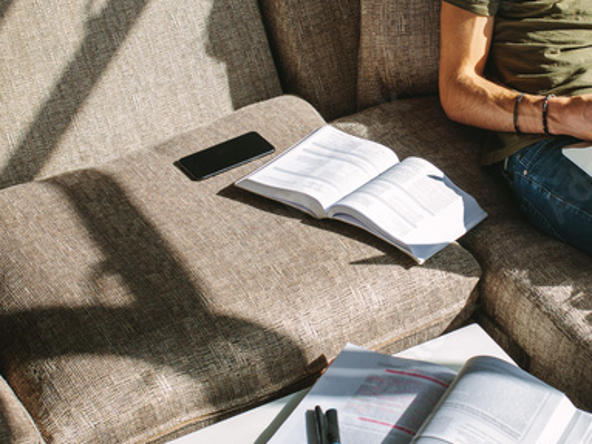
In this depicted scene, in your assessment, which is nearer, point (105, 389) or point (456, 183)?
point (105, 389)

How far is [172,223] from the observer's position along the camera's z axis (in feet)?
6.71

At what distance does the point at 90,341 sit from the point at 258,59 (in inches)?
30.4

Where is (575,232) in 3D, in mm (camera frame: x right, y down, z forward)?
(477, 19, 1942)

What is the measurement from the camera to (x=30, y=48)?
2.17 metres

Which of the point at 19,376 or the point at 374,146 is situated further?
the point at 374,146

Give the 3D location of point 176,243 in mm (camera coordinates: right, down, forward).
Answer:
(-196, 35, 1999)

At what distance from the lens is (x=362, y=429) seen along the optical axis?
1.61 m

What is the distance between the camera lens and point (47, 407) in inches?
69.4

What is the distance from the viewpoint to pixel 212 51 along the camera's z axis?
7.60 ft

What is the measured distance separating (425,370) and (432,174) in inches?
19.6

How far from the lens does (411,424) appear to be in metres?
1.61

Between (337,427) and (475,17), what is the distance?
854 millimetres

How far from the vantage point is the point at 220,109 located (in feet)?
7.72

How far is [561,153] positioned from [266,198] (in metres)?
0.53

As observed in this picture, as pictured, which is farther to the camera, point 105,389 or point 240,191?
point 240,191

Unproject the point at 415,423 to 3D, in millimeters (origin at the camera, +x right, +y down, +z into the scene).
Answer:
(166, 279, 1613)

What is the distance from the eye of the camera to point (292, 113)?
7.58 feet

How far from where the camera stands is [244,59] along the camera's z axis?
235 cm

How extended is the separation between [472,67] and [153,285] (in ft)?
2.28

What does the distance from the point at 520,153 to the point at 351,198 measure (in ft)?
1.04
